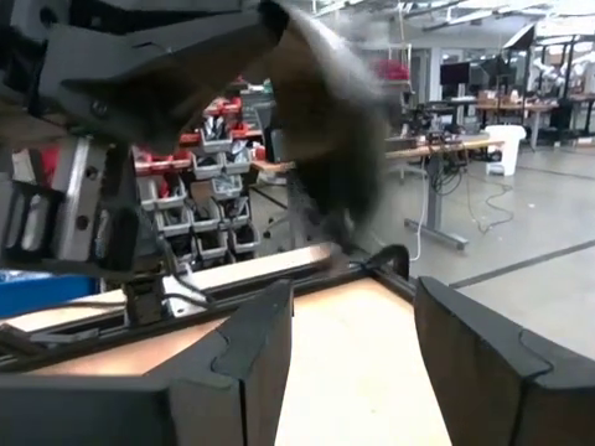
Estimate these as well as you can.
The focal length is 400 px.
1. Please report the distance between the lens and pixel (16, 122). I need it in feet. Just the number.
0.6
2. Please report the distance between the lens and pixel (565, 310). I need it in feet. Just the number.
6.8
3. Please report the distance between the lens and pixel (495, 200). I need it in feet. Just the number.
13.1
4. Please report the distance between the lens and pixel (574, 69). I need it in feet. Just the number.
17.4
